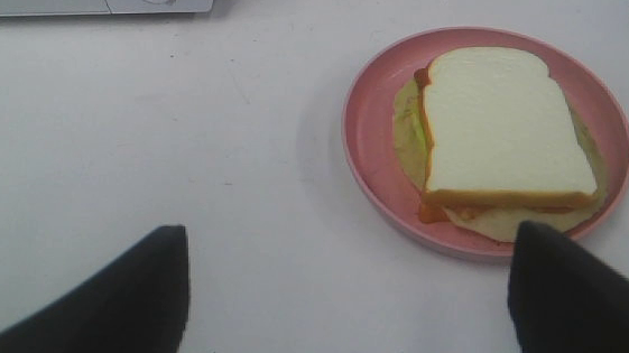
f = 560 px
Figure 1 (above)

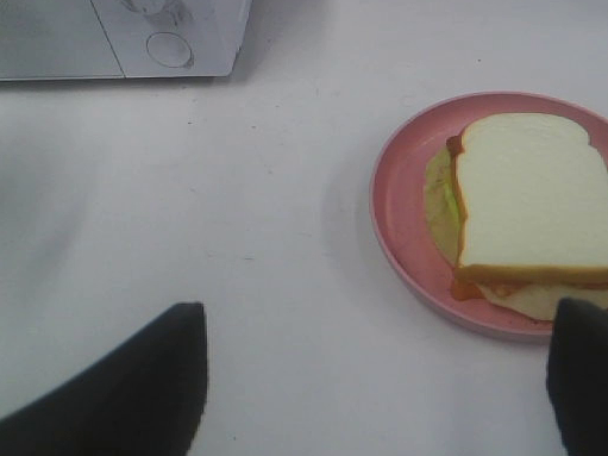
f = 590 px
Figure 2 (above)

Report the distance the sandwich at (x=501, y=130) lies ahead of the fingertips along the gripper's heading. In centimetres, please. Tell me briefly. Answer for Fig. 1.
24.0 centimetres from the fingertips.
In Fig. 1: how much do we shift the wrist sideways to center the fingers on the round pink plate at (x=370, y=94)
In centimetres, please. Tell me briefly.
Roughly 2.3 centimetres right for the round pink plate at (x=370, y=94).
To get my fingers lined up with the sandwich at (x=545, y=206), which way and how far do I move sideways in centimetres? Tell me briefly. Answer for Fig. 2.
10.8 centimetres right.
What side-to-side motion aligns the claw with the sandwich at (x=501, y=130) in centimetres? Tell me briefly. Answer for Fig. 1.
That's 10.5 centimetres right.
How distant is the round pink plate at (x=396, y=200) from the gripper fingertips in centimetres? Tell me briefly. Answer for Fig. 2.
The gap is 30.4 centimetres.
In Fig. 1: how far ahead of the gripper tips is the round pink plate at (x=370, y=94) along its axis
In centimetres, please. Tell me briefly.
31.6 centimetres.
